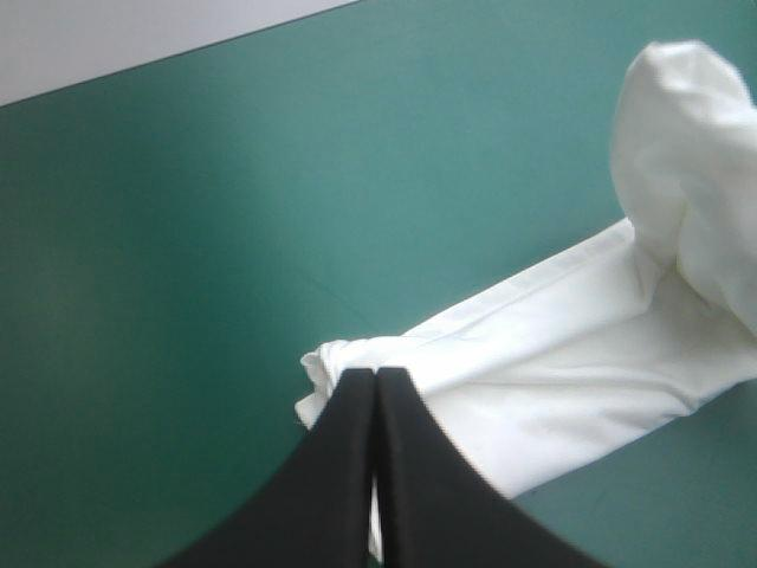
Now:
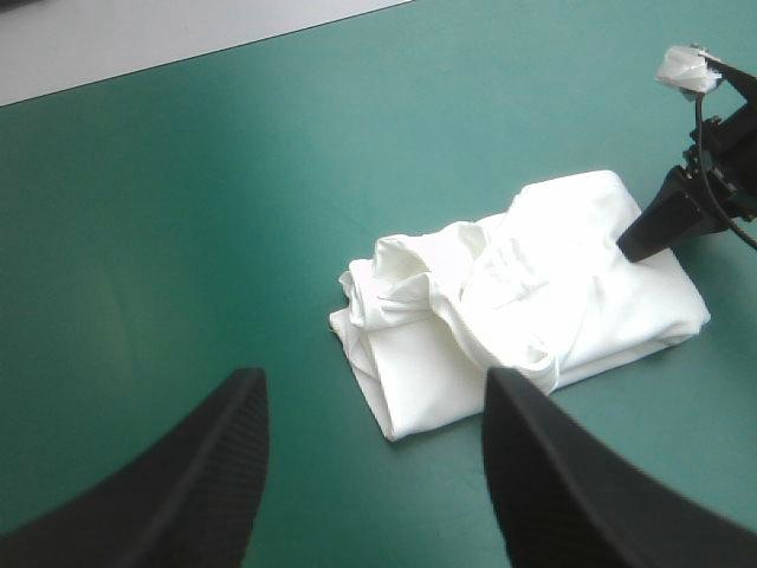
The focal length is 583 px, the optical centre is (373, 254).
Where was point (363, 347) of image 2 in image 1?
hidden
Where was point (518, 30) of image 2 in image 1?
[488, 38]
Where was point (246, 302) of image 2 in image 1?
[195, 392]
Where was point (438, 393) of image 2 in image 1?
hidden
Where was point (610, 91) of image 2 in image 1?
[594, 112]
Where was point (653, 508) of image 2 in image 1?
on the gripper
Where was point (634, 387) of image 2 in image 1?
[643, 469]
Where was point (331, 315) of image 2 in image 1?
[298, 404]
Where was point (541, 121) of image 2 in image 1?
[520, 150]
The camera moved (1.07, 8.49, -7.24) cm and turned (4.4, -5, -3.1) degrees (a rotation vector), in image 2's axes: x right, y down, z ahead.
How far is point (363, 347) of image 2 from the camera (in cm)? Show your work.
Match in image 1: hidden, so can't triangulate
Estimated depth ~ 46.1 cm
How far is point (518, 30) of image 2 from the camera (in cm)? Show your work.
Match in image 1: (488, 38)
Lens distortion: small
Corrected for the turn = (488, 38) rotated by (-4.4, 5, 3.1) degrees = (549, 91)
Parallax in y = 91 - 30 = 61 px
Pixels from centre = 91 - 254 = -163 px
Depth = (focal length * move down - pixels from centre * move ahead) / parallax = (583 * 8.49 - (-163) * (-7.24)) / 61 = (4949.67 - 1180.12) / 61 = 3769.55 / 61 = 61.8 cm
